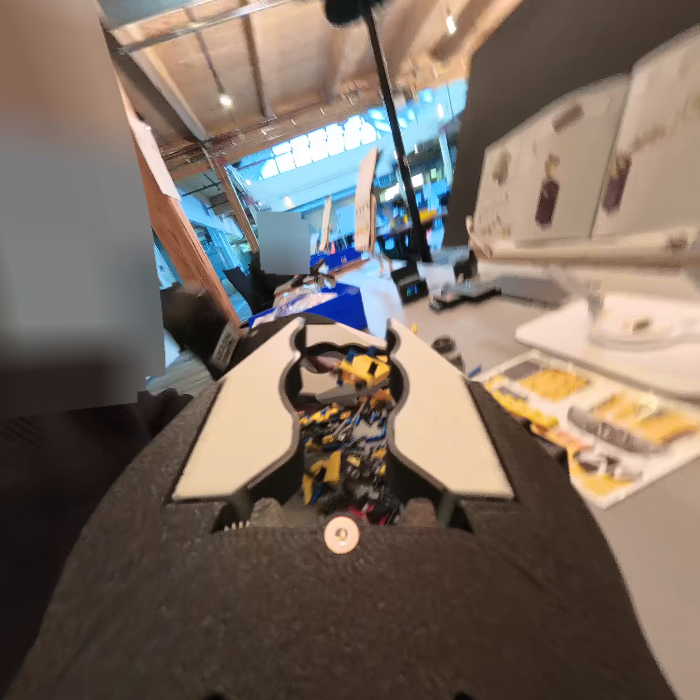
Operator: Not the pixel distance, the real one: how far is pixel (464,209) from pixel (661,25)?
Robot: Straight-line distance, pixel (464,209) to pixel (661,25): 249 millimeters.
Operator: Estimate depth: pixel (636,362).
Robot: The camera is separated from pixel (636,362) by 308 millimeters.
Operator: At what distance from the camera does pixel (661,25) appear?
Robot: The depth of pixel (661,25) is 216 millimeters.
